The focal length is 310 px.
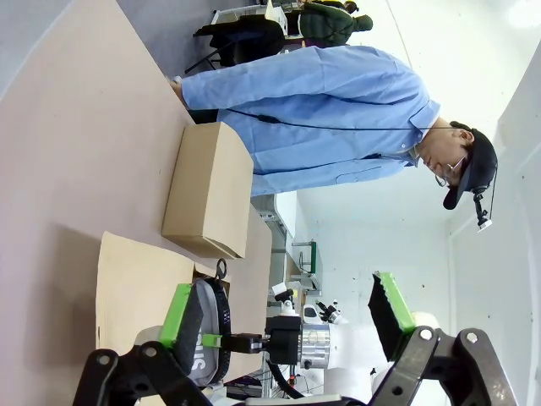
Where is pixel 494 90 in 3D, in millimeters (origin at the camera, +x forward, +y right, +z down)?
(2289, 2213, -1149)

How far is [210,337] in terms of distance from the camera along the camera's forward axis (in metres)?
0.540

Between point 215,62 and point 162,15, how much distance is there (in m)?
0.893

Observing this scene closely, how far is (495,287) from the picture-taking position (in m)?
2.202

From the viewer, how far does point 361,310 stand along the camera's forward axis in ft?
10.678

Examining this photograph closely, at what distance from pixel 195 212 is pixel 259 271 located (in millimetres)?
664

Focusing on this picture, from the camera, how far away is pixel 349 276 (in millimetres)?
3483

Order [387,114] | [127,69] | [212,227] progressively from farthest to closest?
[387,114], [212,227], [127,69]

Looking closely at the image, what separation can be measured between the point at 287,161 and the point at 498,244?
8.407 feet

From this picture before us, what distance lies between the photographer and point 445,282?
3127 mm

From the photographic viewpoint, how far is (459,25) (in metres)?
2.010

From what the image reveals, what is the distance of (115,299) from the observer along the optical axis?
1.018ft

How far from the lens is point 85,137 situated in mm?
356

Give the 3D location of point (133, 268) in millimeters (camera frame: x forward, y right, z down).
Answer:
(347, -169, 75)

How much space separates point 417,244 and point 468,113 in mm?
1673

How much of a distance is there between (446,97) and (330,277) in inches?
94.06

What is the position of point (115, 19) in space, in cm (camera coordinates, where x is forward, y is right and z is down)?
(38.0, -24.8, -30.1)

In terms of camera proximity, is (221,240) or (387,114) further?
(387,114)

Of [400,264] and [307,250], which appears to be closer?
[307,250]

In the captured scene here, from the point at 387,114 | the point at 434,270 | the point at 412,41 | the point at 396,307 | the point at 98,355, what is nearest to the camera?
the point at 98,355

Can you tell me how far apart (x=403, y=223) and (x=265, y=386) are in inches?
105.25

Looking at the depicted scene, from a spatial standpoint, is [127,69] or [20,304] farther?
[127,69]

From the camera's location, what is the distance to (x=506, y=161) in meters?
2.290
